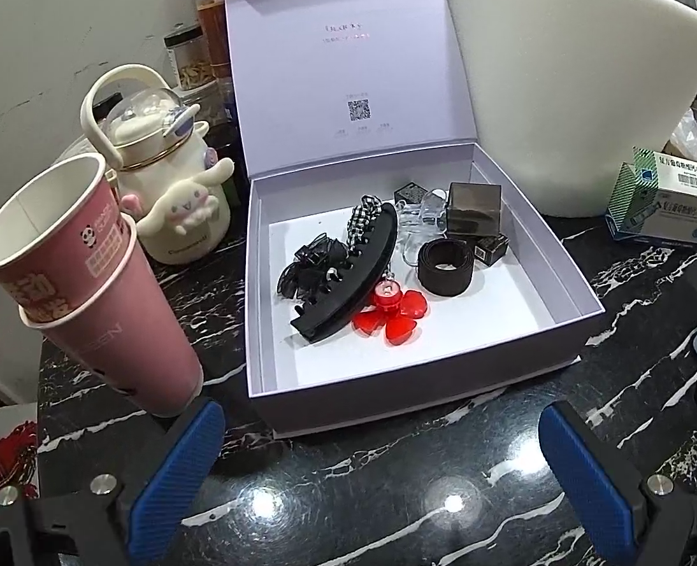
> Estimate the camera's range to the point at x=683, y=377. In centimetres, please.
about 21.8 centimetres
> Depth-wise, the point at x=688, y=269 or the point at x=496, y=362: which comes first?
the point at x=496, y=362
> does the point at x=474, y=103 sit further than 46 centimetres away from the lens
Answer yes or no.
no
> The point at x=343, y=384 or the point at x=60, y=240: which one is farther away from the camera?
the point at x=343, y=384
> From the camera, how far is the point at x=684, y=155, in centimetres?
about 28.6 centimetres
